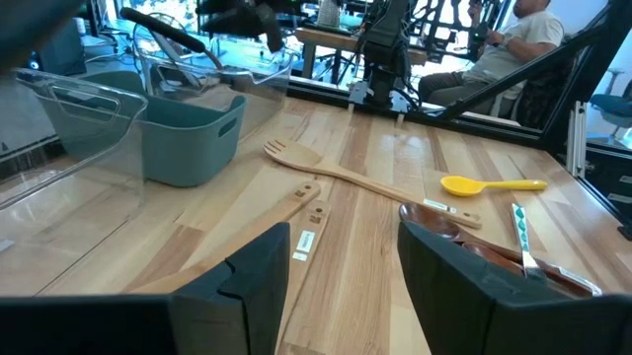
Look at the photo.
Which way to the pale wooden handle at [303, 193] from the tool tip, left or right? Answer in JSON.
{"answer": "left"}

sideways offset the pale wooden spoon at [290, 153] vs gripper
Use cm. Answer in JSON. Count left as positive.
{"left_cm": 5}

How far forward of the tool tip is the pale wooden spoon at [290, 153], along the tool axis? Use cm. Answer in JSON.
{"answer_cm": 36}

